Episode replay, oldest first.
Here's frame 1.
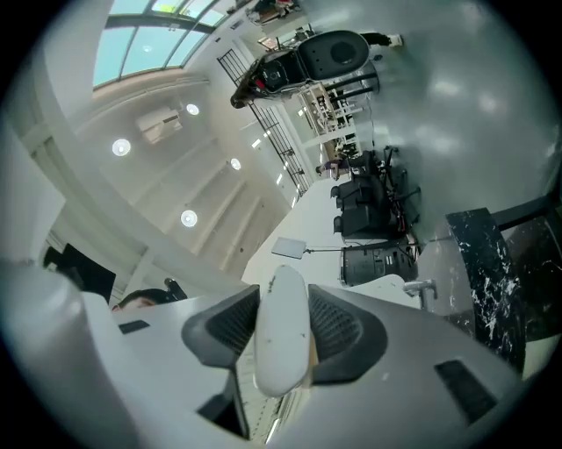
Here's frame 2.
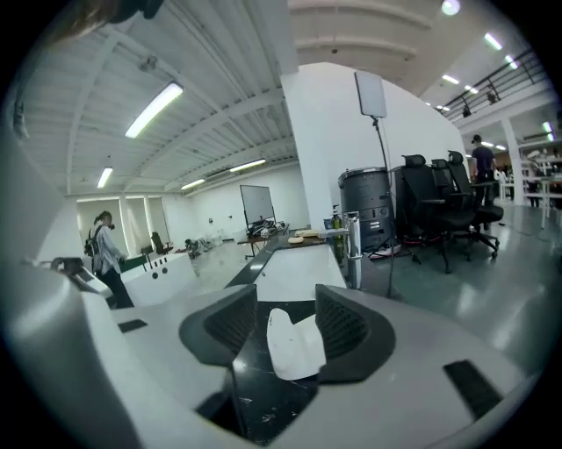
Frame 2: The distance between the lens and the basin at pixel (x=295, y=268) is 50cm.
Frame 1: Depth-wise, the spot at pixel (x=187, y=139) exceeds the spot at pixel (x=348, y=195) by 226cm.
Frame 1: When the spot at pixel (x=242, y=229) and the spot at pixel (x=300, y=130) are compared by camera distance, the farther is the spot at pixel (x=242, y=229).
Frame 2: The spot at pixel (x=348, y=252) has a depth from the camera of 46cm.
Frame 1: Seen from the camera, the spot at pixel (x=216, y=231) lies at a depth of 547cm.
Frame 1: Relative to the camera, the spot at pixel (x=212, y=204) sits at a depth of 543cm.
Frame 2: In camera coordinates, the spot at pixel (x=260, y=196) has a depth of 358cm.
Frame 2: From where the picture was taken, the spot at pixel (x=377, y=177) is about 123cm away.
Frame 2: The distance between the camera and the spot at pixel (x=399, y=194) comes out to 149cm.
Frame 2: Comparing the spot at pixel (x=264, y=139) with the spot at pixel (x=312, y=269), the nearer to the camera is the spot at pixel (x=312, y=269).
